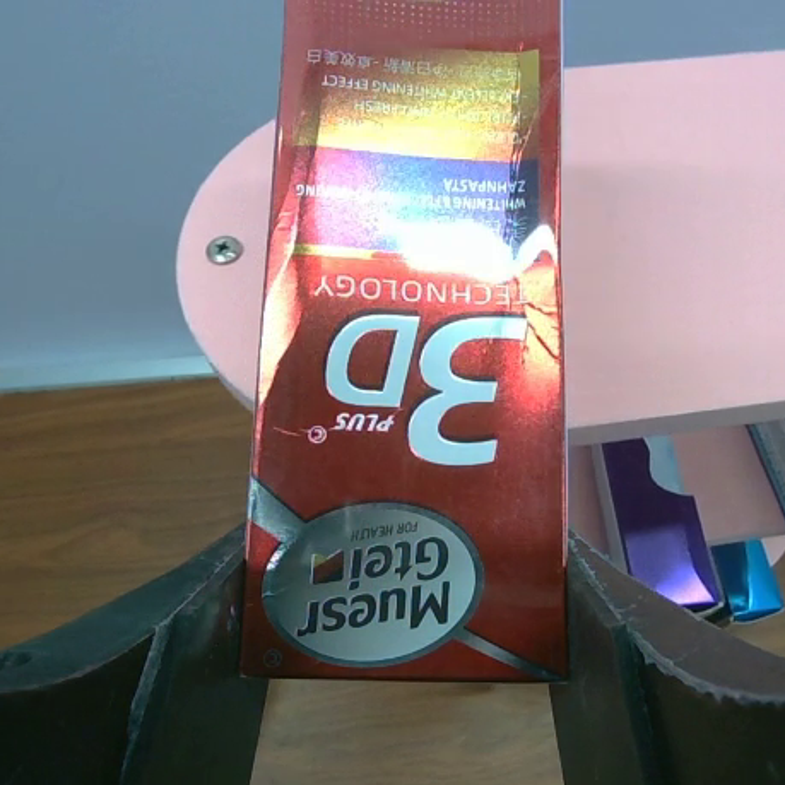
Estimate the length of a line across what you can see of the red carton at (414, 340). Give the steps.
Physical size ~ 5.4 cm
Edges: (262, 340), (561, 340)
Size in the image = 561 - 262 = 299 px
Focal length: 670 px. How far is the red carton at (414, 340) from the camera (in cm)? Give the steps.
Distance = focal length * physical size / size in the image = 670 * 5.4 / 299 = 12.1 cm
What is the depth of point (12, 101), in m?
0.408
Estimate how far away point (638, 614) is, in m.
0.088
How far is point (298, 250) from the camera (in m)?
0.121
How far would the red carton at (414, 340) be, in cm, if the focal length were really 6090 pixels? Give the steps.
Distance = focal length * physical size / size in the image = 6090 * 5.4 / 299 = 110.0 cm
